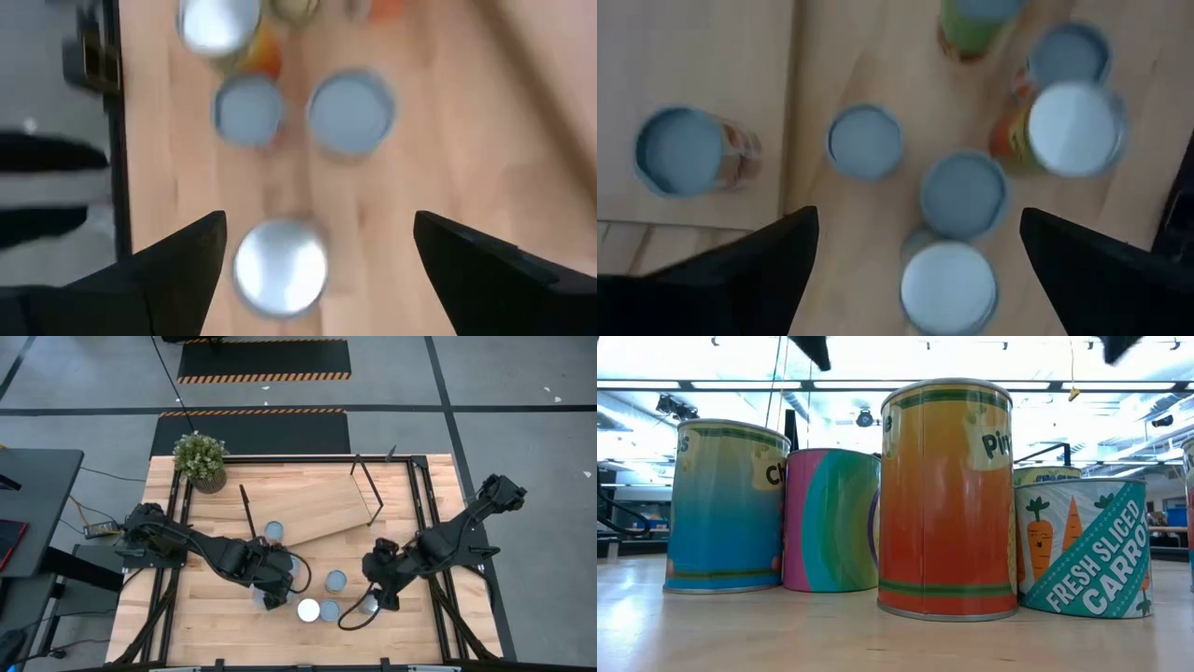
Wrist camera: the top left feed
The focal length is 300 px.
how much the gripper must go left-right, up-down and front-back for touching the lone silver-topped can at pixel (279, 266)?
Using the gripper's own axes, the move from the fingertips to the lone silver-topped can at pixel (279, 266) is 0.8 inches to the left, 2.9 inches down and 2.7 inches forward.
